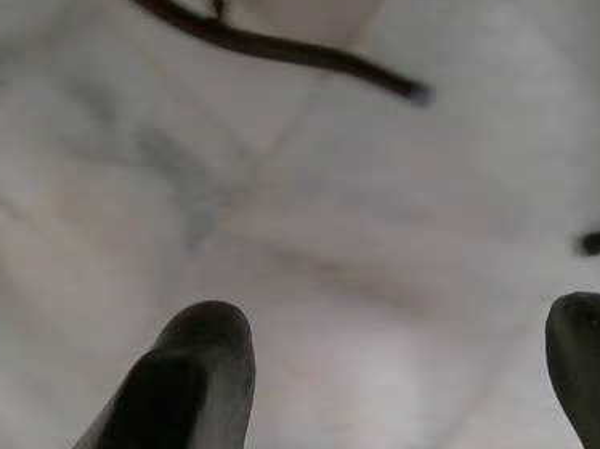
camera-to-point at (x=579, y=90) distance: 81.2 cm
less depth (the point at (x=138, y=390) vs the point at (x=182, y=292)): the point at (x=138, y=390)
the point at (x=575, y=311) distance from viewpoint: 9.3 cm
